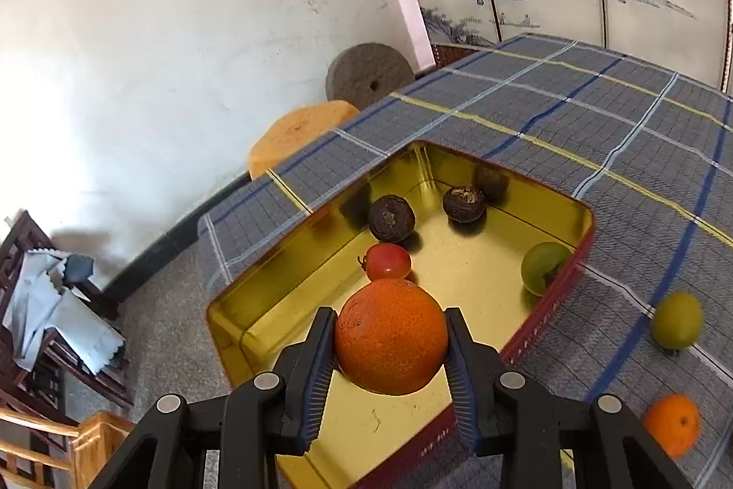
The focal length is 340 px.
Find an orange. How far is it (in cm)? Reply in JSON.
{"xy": [391, 334], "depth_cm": 9.8}
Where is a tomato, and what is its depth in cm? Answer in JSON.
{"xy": [385, 260], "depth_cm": 23.7}
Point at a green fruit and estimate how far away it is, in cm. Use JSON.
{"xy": [540, 265], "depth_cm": 19.2}
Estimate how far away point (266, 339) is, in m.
0.251
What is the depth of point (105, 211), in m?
1.195
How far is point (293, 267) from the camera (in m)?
0.267
